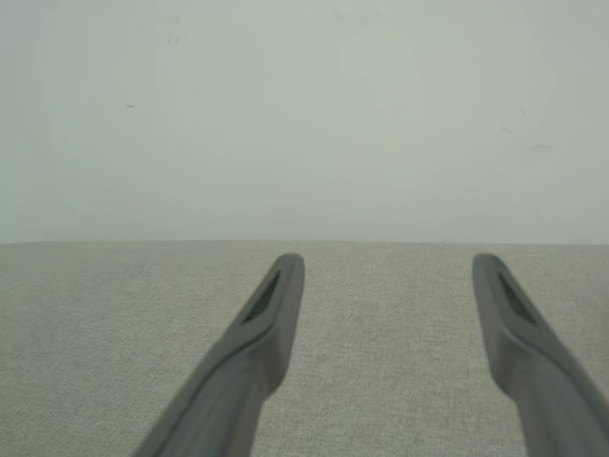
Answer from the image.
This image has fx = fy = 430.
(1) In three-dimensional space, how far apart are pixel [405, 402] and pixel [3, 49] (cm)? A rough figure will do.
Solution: 90 cm
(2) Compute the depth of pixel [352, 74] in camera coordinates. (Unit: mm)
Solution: 642 mm
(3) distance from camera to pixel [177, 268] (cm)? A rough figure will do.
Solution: 51 cm
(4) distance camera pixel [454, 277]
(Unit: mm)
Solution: 403 mm
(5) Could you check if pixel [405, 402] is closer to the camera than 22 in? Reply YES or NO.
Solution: YES
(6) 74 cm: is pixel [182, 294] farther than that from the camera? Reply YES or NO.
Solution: NO
